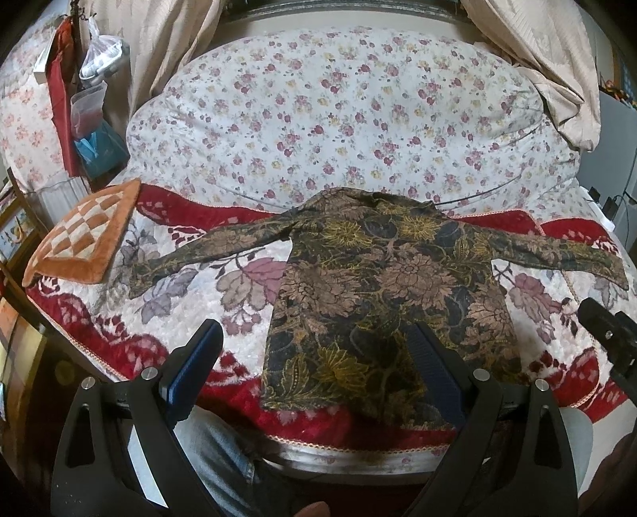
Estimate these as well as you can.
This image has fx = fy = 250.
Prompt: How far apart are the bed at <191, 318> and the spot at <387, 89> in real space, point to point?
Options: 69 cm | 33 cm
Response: 69 cm

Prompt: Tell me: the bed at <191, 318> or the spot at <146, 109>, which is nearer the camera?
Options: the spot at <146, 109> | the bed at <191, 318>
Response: the bed at <191, 318>

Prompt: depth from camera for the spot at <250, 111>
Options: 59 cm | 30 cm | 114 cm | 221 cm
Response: 59 cm

